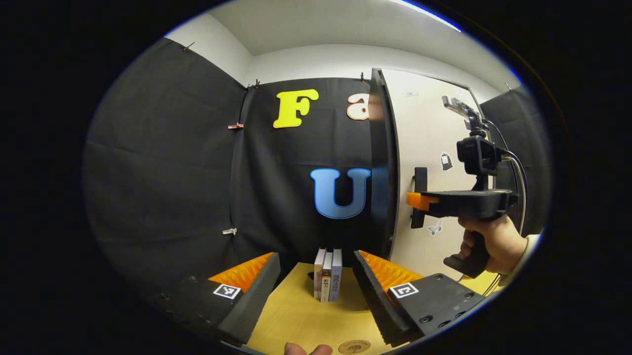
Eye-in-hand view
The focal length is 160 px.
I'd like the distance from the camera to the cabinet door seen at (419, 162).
31.6 cm
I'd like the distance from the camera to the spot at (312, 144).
84.9 cm
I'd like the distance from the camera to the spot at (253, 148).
86.9 cm
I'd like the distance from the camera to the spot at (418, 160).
31.7 cm
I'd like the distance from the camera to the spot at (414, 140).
32.0 cm
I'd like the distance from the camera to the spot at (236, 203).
85.2 cm
